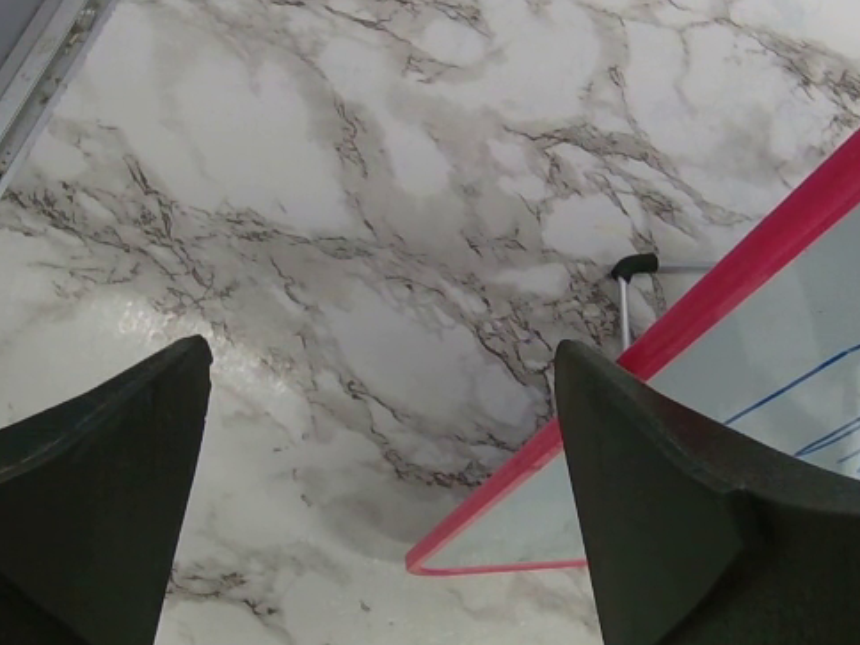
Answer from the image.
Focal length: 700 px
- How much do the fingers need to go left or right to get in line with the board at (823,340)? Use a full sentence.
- The left/right gap between the gripper fingers and the board at (823,340) measures 0.09 metres to the right.
